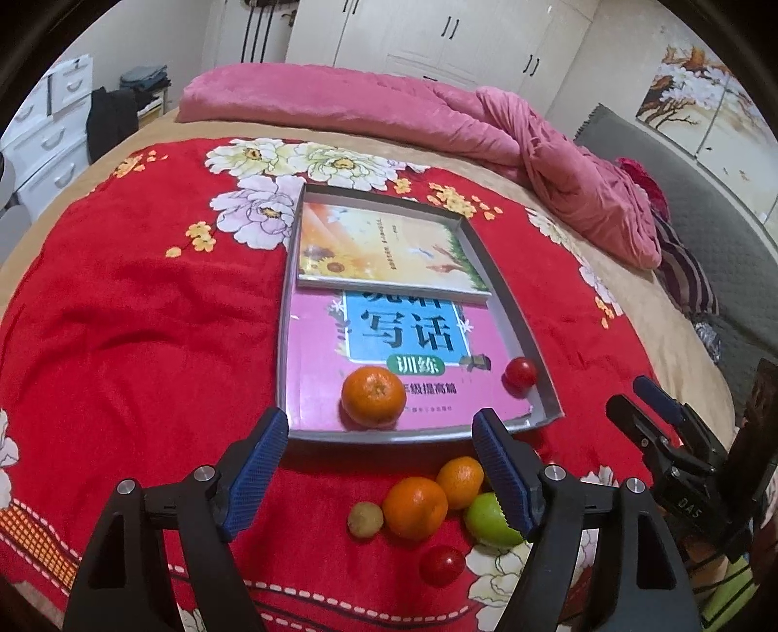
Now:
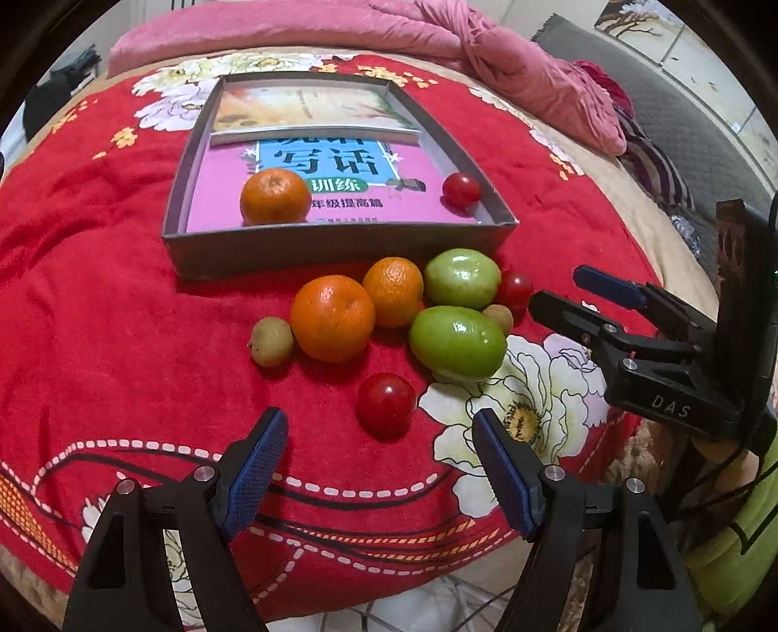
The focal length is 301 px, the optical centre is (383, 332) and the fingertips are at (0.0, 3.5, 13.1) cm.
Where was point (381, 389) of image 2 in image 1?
[444, 560]
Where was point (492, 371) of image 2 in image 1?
[519, 542]
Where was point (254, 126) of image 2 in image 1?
[341, 273]
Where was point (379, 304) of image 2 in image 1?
[450, 498]
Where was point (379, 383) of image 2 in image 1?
[442, 555]
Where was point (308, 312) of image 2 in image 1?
[402, 512]
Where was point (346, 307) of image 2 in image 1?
[432, 510]
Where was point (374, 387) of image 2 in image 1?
[438, 558]
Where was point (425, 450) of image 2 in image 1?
[463, 592]
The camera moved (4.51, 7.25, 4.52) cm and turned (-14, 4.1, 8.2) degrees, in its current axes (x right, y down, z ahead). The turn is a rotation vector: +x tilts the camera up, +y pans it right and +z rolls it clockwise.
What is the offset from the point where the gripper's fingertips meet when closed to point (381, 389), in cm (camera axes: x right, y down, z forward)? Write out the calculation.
Match in image 1: (444, 560)
Lens distortion: too large to triangulate
Depth ≈ 13.5 cm
Right of the camera = (x - centre x) * depth / focal length = (381 - 383) * 13.5 / 301 = -0.1 cm
Down from the camera = (y - centre y) * depth / focal length = (389 - 332) * 13.5 / 301 = 2.6 cm
From the fingertips = (right, down, depth) - fingertips = (-0.1, 2.6, 13.5) - (0.0, 3.5, 13.1) = (-0.1, -0.9, 0.4) cm
Between the fingers? maybe
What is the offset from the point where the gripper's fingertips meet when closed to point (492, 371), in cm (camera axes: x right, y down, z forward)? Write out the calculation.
Match in image 1: (519, 542)
Lens distortion: too large to triangulate
Depth ≈ 15.1 cm
Right of the camera ≈ 5.8 cm
Down from the camera ≈ 2.0 cm
From the fingertips = (right, down, depth) - fingertips = (5.8, 2.0, 15.1) - (0.0, 3.5, 13.1) = (5.8, -1.5, 2.0) cm
Between the fingers? no
